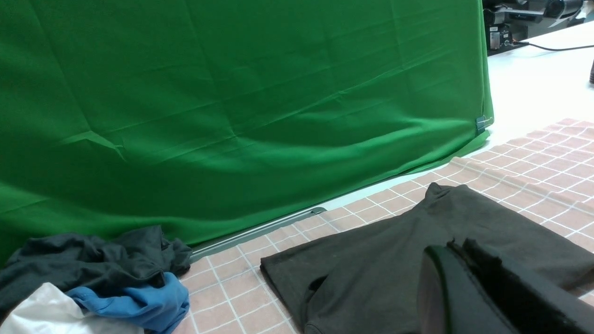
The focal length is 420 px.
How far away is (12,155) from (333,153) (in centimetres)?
47.1

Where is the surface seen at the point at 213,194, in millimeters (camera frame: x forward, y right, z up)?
(669, -132, -43)

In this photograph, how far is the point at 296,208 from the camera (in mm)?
735

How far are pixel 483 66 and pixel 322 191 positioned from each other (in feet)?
1.34

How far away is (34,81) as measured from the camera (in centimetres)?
54.0

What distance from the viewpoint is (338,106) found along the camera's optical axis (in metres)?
0.73

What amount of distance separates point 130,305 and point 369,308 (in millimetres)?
255

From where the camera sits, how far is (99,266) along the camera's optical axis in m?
0.49

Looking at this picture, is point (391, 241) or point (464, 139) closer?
point (391, 241)

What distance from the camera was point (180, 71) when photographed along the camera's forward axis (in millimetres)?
608

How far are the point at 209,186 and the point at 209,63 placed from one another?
0.611ft

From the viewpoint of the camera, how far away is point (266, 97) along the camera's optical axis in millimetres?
669

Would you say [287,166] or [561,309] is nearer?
[561,309]

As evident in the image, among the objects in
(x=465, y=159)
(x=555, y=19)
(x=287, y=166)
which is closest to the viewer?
(x=287, y=166)

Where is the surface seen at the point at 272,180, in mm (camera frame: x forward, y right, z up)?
(705, -41, -22)

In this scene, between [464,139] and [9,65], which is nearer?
[9,65]

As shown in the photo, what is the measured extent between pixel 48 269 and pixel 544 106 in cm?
107.5

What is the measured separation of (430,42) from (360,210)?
0.33 metres

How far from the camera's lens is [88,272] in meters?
0.48

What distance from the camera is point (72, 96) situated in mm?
561

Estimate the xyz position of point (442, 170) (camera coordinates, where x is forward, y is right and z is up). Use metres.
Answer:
(0.794, 0.271, -0.007)

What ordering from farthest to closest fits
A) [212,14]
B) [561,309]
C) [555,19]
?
[555,19] > [212,14] > [561,309]

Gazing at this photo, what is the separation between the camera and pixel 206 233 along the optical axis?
0.68 m
